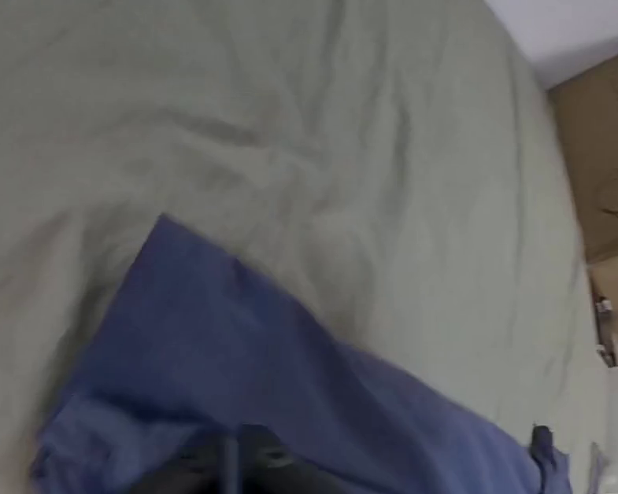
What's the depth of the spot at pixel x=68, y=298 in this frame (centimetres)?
16.2 cm

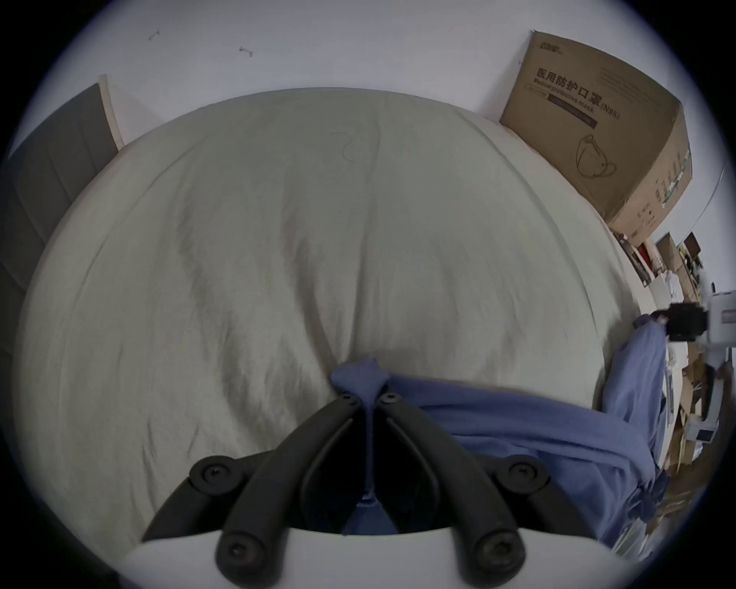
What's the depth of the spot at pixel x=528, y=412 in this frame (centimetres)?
9.4 cm

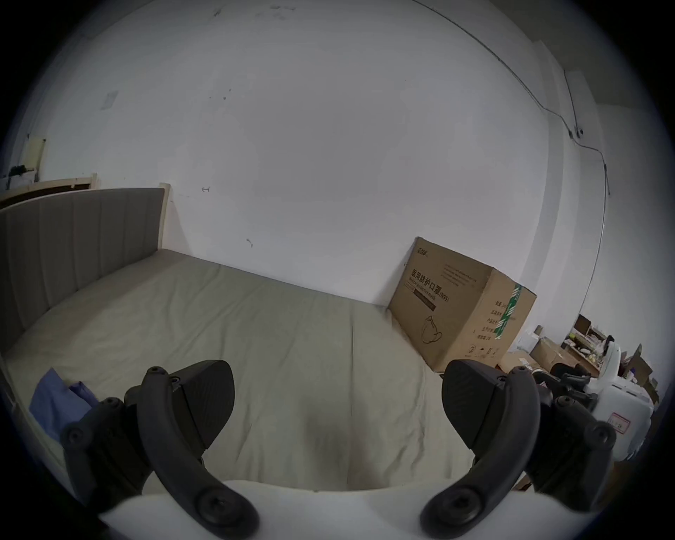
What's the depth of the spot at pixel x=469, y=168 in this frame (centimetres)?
106.0 cm

